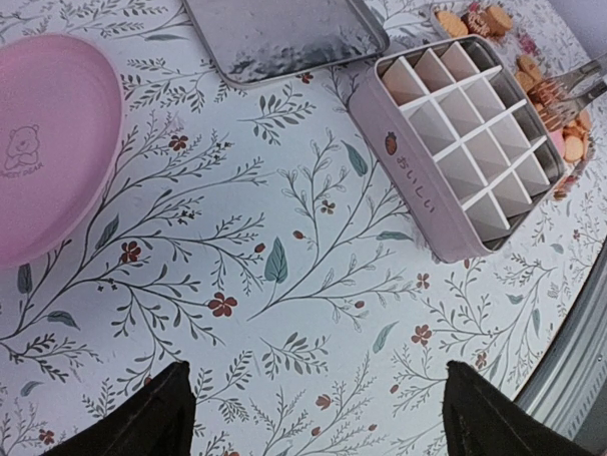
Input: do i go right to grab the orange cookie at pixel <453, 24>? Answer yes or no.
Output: Yes
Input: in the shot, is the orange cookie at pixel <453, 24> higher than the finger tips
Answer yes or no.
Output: Yes
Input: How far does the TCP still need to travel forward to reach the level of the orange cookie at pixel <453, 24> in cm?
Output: 37.2 cm
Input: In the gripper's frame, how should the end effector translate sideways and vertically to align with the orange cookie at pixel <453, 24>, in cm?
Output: Right by 17.1 cm, up by 14.3 cm
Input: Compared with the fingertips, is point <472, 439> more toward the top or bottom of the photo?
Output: Bottom
